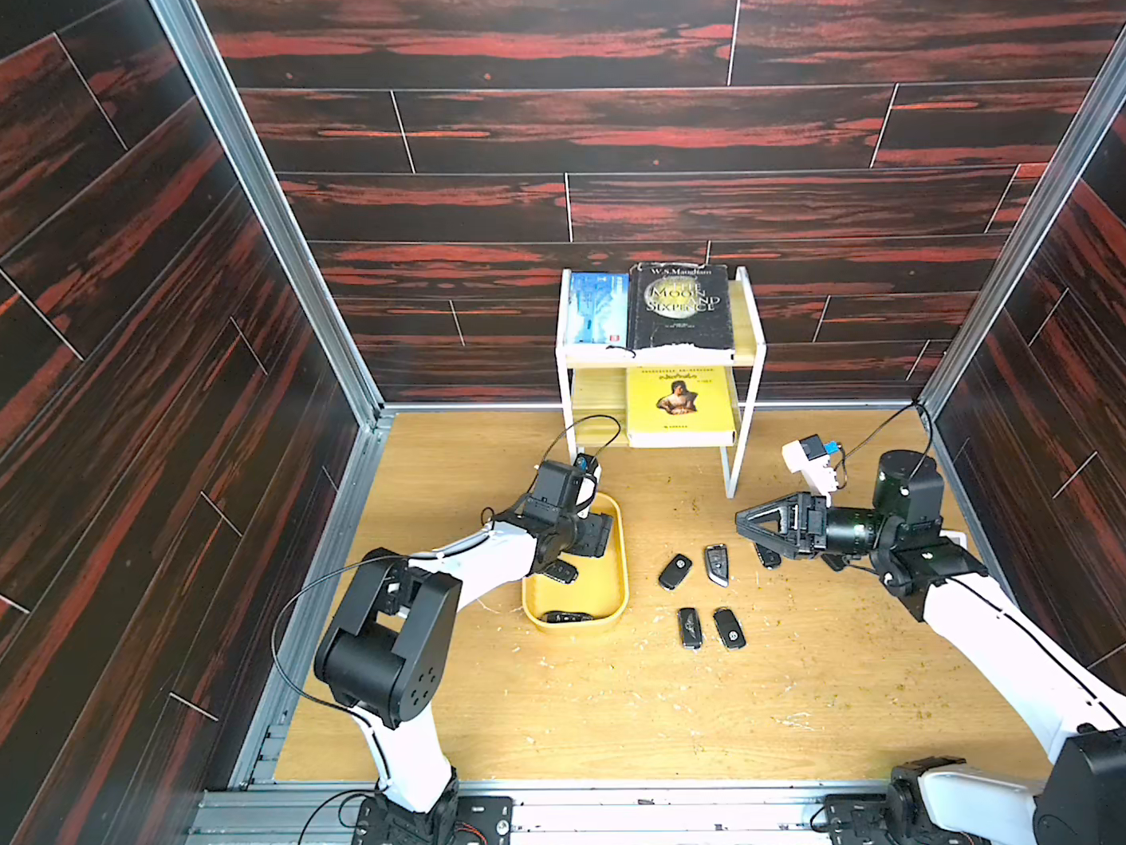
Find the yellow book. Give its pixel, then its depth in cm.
(667, 407), 96.6 cm
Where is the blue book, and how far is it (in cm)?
(602, 322), 86.3 cm
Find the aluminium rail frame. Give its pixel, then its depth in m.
(740, 834), 0.766 m
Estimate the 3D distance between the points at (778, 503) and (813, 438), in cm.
10.5
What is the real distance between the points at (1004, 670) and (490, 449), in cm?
91.6
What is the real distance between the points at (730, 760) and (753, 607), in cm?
23.7
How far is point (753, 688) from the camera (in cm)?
87.4
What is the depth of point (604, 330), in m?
0.852
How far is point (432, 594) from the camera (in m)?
0.499
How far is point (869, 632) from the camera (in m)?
0.925
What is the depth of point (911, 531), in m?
0.629
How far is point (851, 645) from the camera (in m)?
0.916
